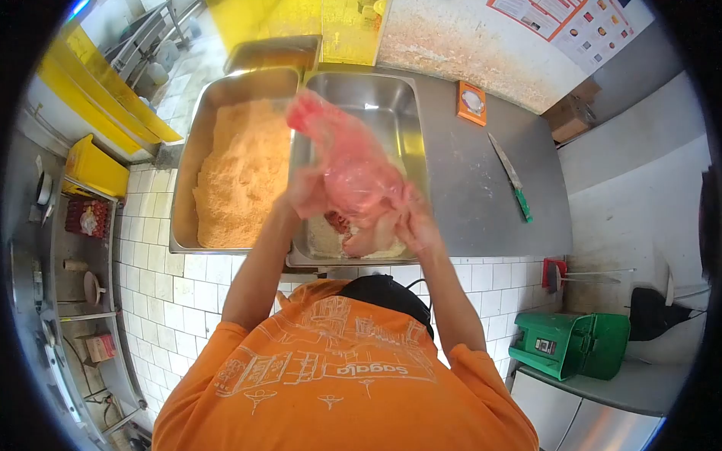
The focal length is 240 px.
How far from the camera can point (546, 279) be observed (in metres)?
1.434

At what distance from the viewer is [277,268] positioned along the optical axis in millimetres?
360

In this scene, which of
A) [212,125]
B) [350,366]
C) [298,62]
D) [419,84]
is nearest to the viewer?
[350,366]

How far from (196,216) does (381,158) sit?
497 mm

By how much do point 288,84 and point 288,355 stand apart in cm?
71.3

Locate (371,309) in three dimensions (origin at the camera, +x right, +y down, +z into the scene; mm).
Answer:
(17, 143, 382)

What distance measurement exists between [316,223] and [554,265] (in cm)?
193.5

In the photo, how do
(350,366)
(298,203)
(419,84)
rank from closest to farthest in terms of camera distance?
(350,366) → (298,203) → (419,84)

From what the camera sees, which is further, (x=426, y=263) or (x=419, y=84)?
(x=419, y=84)

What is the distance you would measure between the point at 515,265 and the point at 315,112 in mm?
1783

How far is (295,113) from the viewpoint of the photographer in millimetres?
322

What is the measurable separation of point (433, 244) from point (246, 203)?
45.9 centimetres

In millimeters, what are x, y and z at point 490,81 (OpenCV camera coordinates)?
(526, -587, 710)

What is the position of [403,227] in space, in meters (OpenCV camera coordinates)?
(0.067, 0.004, 0.364)

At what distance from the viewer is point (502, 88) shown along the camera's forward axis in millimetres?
728

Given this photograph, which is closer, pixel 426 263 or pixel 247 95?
pixel 426 263

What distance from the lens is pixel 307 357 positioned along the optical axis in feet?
0.826

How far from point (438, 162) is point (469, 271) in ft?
3.442

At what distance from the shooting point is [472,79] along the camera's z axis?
2.369 feet

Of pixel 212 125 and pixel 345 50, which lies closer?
pixel 212 125

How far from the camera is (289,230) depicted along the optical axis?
37.6 centimetres

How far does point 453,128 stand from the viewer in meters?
0.719

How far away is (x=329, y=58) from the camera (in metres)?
0.696
